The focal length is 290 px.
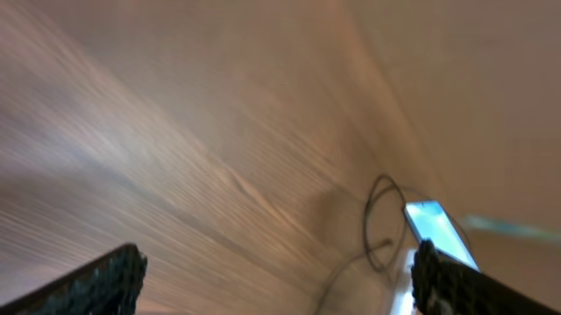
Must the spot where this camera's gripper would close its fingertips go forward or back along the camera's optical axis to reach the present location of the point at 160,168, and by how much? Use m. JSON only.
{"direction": "forward", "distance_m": 0.196}

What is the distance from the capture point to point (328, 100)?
1.539ft

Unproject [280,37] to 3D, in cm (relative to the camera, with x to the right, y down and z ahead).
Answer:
(-0.2, -16.8, 39.4)

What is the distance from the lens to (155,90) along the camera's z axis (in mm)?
284

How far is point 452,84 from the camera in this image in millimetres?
554

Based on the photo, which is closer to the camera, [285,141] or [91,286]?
[91,286]

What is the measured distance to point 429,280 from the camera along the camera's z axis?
86mm

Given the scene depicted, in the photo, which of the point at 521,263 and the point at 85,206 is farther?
the point at 521,263

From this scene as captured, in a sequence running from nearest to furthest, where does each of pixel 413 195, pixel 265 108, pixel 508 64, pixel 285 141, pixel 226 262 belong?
pixel 226 262 < pixel 265 108 < pixel 285 141 < pixel 508 64 < pixel 413 195

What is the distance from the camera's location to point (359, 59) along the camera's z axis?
52.8 cm

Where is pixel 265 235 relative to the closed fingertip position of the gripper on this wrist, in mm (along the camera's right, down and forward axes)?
(-21, 72, 292)

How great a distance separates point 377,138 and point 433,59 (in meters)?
0.177

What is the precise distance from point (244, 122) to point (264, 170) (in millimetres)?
69

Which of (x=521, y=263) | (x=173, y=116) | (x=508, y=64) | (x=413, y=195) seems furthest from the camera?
(x=521, y=263)

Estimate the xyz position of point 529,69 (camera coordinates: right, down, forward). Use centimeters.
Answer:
(41.1, -14.7, 46.8)

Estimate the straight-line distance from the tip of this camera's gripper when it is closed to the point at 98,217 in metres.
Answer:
0.230

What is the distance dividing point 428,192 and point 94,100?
779 millimetres

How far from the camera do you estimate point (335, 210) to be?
48.9cm

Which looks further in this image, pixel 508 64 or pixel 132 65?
pixel 508 64

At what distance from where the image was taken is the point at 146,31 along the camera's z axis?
10.90 inches

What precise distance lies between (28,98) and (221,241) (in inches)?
8.97

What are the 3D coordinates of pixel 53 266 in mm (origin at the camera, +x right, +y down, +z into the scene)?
(-190, 90, 234)

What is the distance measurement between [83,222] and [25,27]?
6.39 inches

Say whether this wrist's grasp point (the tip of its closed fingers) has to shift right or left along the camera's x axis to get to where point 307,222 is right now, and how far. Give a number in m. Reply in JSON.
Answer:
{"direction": "right", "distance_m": 0.041}

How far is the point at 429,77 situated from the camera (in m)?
0.564

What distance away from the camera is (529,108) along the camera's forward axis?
52.5cm

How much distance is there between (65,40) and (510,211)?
1047 millimetres
